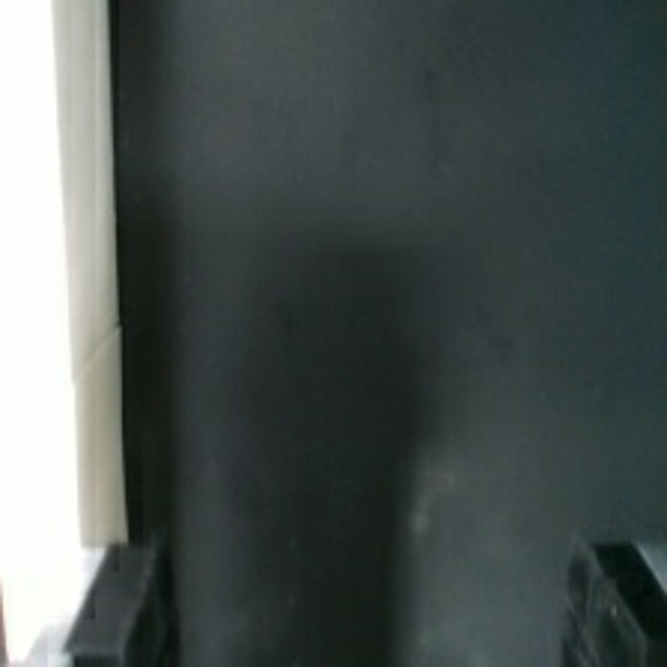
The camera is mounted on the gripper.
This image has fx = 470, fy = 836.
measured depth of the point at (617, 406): 6.1 in
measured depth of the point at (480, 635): 6.6 in
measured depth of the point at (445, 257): 5.7 in
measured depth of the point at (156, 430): 5.9 in
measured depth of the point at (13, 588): 4.9 in
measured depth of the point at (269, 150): 5.4 in
